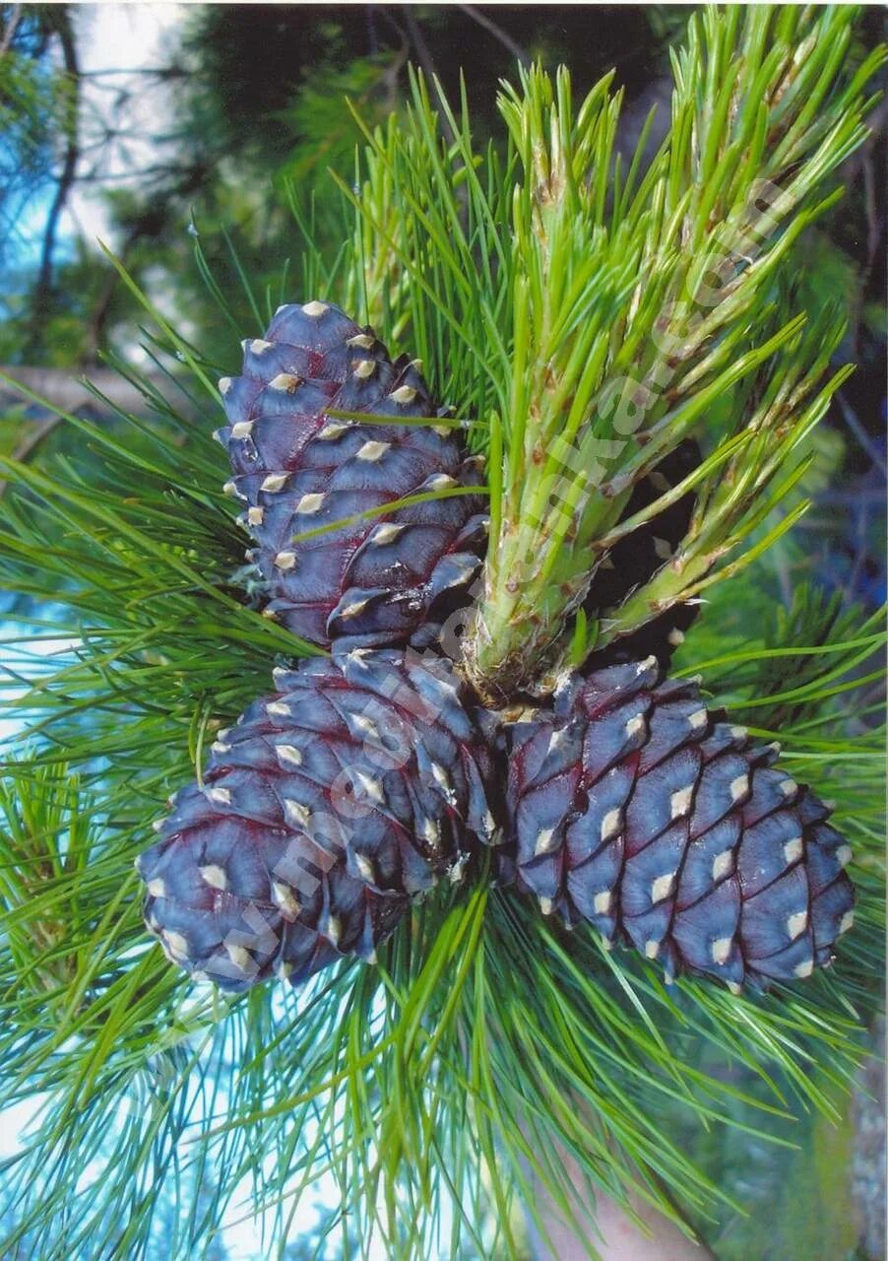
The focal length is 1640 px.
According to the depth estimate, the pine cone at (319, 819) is 29.4 cm from the camera.
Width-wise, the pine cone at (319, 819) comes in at 4.5 cm.
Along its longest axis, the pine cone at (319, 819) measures 7.2 cm.
